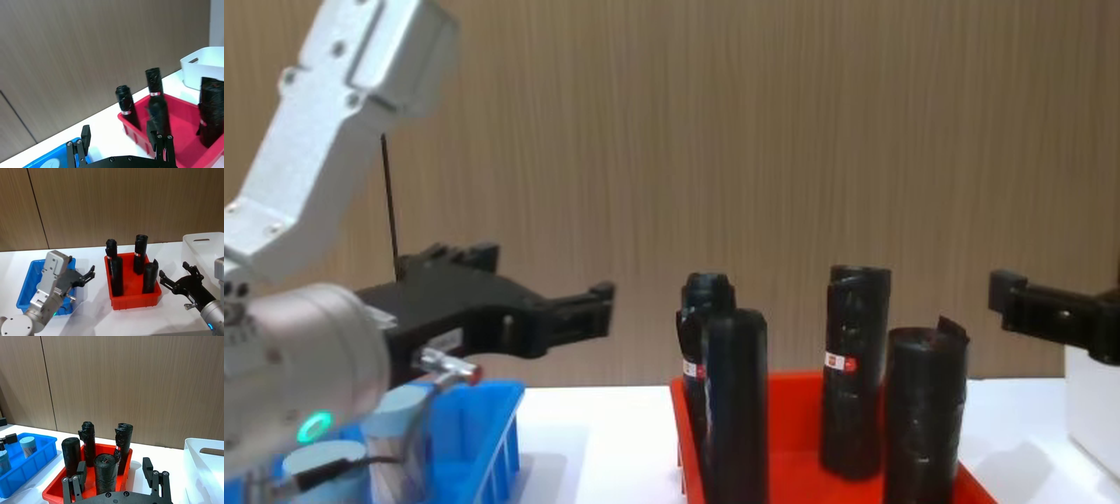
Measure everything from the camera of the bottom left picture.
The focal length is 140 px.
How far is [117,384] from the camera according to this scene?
57.2cm

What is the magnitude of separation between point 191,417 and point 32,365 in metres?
0.743

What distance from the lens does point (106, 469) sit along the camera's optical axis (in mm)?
247

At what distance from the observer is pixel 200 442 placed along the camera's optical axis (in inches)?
17.08

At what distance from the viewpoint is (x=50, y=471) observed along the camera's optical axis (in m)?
0.471

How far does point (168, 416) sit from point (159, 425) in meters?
0.051

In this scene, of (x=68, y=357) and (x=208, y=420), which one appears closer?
(x=208, y=420)

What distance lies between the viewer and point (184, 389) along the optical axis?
500mm

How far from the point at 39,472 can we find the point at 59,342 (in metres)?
0.524

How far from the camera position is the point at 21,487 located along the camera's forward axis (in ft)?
1.343

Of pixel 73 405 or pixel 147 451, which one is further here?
pixel 73 405

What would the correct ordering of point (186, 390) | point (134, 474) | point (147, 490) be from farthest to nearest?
point (186, 390) > point (134, 474) > point (147, 490)

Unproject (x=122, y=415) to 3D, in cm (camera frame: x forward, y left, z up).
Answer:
(61.3, -5.2, 2.2)

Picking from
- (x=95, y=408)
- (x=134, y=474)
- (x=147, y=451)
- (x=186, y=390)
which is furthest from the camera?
(x=95, y=408)

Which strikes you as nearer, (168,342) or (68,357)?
(168,342)

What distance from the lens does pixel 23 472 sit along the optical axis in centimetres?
41.1

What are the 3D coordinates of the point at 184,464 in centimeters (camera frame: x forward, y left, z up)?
(41.5, -22.2, -13.5)

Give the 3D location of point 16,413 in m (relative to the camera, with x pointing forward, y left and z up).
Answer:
(0.810, 0.561, 0.039)

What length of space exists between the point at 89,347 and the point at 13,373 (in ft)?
1.489

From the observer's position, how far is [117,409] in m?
0.612

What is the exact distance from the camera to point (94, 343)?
54.1 centimetres

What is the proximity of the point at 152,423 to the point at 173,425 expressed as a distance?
0.281 feet

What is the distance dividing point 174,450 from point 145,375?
334mm
